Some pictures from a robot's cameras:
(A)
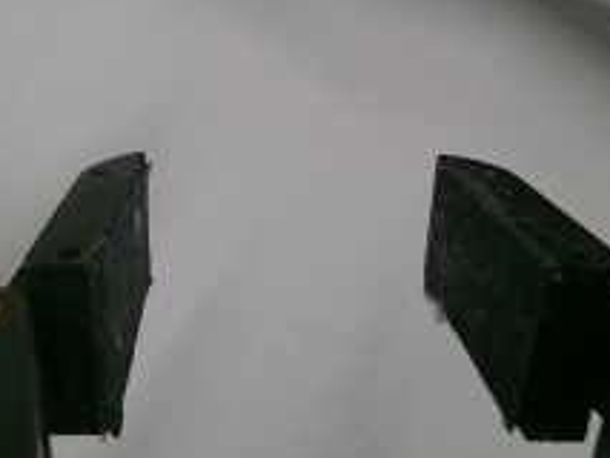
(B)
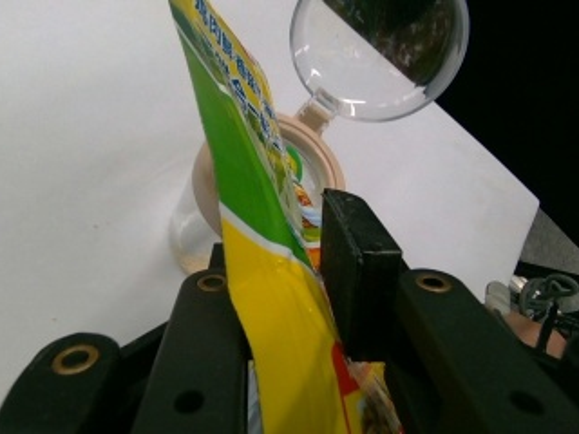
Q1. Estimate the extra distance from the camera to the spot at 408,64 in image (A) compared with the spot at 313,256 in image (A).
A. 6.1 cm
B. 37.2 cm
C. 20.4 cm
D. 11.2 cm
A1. A. 6.1 cm

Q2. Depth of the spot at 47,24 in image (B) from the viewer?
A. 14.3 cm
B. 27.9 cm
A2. B. 27.9 cm

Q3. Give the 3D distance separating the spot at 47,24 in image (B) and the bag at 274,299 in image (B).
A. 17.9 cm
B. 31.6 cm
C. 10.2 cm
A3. B. 31.6 cm

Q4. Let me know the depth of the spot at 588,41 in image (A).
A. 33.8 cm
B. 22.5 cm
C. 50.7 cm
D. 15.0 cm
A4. A. 33.8 cm

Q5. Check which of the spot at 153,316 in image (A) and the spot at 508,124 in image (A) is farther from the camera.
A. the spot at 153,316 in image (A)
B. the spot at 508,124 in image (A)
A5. B. the spot at 508,124 in image (A)

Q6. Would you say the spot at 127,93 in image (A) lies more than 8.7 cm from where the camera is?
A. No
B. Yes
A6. B. Yes

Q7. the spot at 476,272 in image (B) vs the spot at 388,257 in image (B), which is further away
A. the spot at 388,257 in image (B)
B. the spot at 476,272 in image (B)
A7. B. the spot at 476,272 in image (B)

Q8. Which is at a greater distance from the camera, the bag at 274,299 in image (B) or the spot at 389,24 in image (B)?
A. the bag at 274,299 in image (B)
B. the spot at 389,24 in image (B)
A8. B. the spot at 389,24 in image (B)

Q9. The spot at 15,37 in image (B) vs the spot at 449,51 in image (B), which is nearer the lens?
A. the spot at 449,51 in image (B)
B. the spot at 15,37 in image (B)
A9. A. the spot at 449,51 in image (B)

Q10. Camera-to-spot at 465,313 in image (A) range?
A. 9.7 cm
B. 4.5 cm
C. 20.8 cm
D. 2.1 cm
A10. A. 9.7 cm

